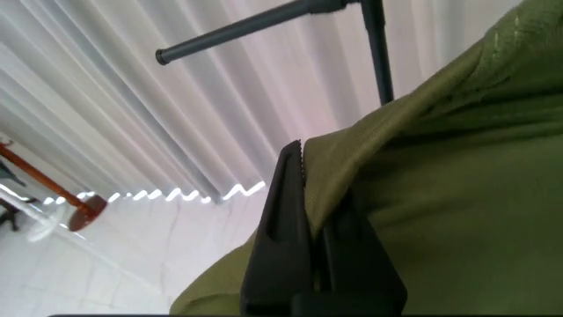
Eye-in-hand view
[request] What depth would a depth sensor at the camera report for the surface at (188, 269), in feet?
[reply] 5.3
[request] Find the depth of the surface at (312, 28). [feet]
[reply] 3.4
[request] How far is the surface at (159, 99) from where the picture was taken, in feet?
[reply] 4.8
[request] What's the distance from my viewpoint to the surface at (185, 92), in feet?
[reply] 4.6
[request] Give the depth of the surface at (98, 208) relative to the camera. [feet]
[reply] 7.9
